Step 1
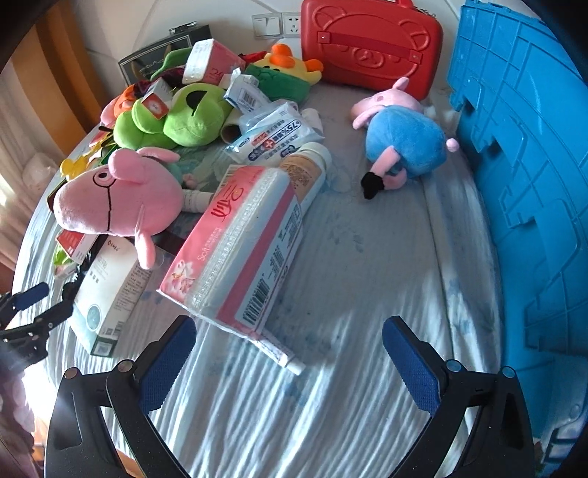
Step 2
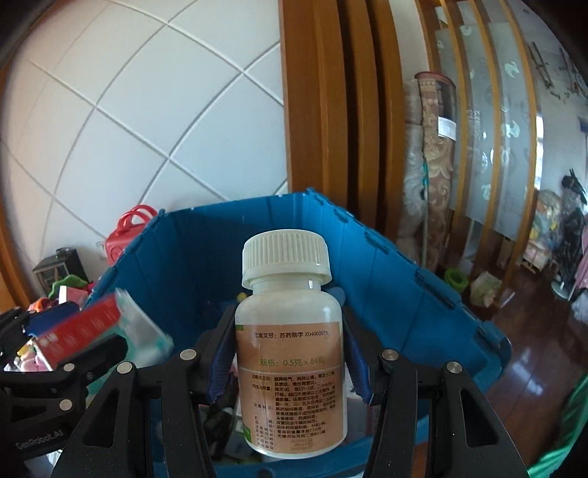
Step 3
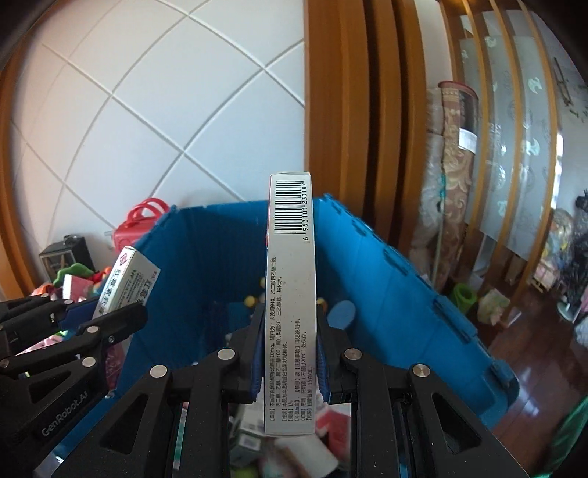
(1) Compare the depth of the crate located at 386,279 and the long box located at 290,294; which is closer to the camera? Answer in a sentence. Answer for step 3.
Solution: Of the crate located at 386,279 and the long box located at 290,294, nearest the camera position is the long box.
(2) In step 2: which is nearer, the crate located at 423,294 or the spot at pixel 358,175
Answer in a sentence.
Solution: Of the two, the crate located at 423,294 and the spot at pixel 358,175, the one nearest the camera is the crate located at 423,294.
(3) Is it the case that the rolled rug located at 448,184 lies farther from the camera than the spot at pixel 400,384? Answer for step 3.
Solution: yep
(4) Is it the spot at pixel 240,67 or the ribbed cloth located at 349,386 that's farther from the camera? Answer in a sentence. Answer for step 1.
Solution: Between the spot at pixel 240,67 and the ribbed cloth located at 349,386, the greater distance from the camera belongs to the spot at pixel 240,67.
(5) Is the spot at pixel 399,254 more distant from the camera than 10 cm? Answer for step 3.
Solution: yep
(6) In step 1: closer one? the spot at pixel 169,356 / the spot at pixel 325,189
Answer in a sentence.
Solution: Of the spot at pixel 169,356 and the spot at pixel 325,189, the shallower in depth is the spot at pixel 169,356.
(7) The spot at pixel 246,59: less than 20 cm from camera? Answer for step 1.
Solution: nope
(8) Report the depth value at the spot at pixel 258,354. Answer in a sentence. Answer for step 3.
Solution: Measured from the camera, the spot at pixel 258,354 is 8 cm away.
